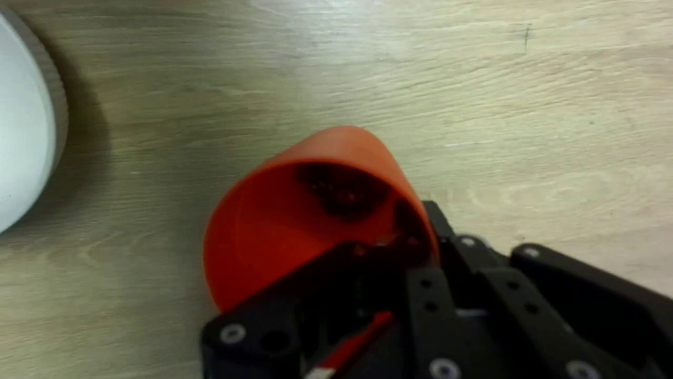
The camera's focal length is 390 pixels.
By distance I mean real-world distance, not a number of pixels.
Question: Measure how far the spot at pixel (611, 177) and the spot at pixel (298, 92) are from each other. Roughly is fine.
Answer: 12 in

Question: Depth-wise, how much farther is the spot at pixel (105, 257) than the spot at pixel (6, 200)? Roughly is fine.
Answer: 3 in

Question: need distance the spot at pixel (562, 44) to the spot at pixel (131, 122)
Roughly is fine.
Answer: 13 in

Question: Is the spot at pixel (562, 44) nearer the camera than the spot at pixel (481, 323), or is it the reverse?
Answer: the spot at pixel (481, 323)

Question: What's the spatial distance between the spot at pixel (6, 200) and the spot at pixel (481, 323)? Roughly is fine.
Answer: 9 in

